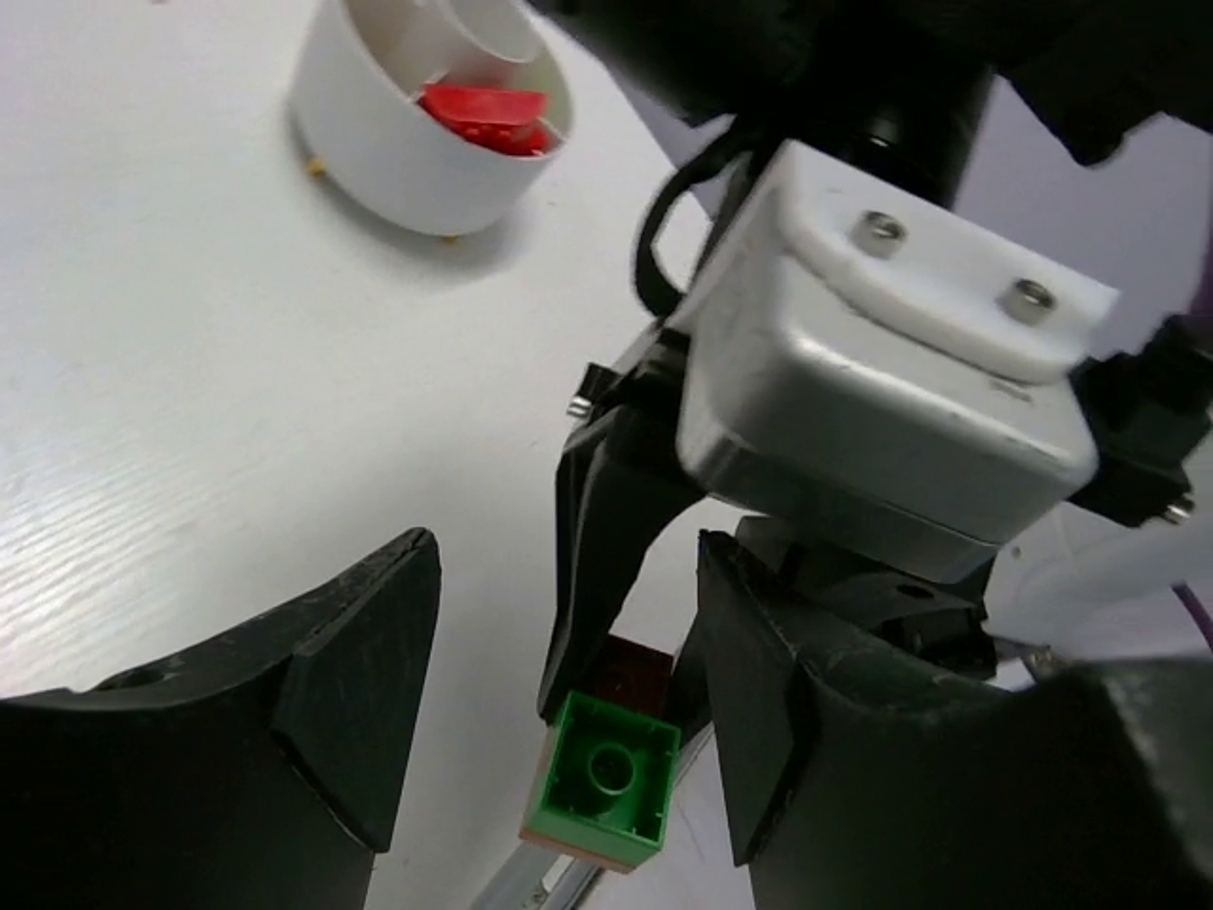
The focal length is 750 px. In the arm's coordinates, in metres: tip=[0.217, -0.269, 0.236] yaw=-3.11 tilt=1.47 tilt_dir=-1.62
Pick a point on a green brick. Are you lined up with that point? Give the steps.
Green brick: at (599, 804)
Where the gripper would land if it went straight down: (565, 545)
Gap right in the image ≈ 0.051 m
Gap up in the image ≈ -0.038 m
Image right, in the arm's axes = (cos(yaw), sin(yaw)) = (cos(-3.11), sin(-3.11)) = (-1.000, -0.032)
Image up, in the arm's axes = (-sin(yaw), cos(yaw)) = (0.032, -1.000)
Move = gap right × image right + gap up × image up = 0.051 × (-1.000, -0.032) + (-0.038) × (0.032, -1.000) = (-0.052, 0.036) m
New position = tip + move = (0.217, -0.269) + (-0.052, 0.036) = (0.165, -0.233) m
Length of the move = √((-0.052)² + 0.036²) = 0.063 m
Lined up (within 0.02 m)? 0.063 ≥ 0.02, so no
